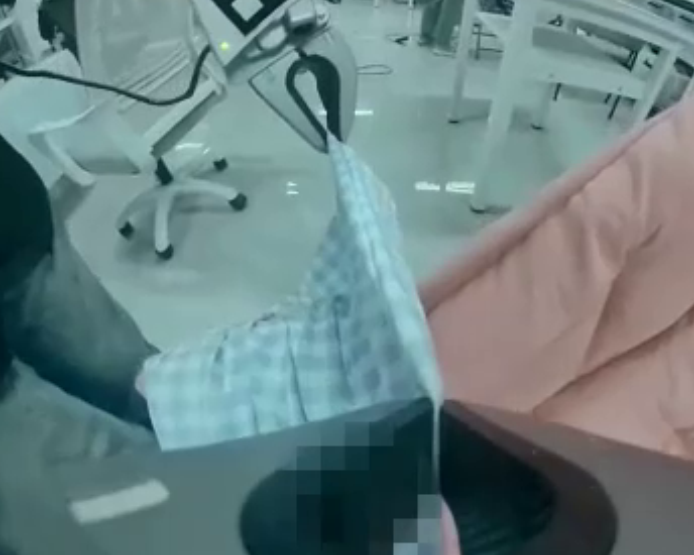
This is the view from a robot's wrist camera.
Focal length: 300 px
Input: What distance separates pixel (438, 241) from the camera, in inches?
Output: 39.5 in
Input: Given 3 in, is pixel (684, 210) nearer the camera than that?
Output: nope
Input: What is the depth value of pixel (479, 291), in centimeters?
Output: 21.0 cm
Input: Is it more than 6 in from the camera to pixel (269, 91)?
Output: yep
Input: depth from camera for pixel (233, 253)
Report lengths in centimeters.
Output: 109.6 cm
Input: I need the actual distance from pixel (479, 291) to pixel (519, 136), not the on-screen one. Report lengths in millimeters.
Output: 1546 mm
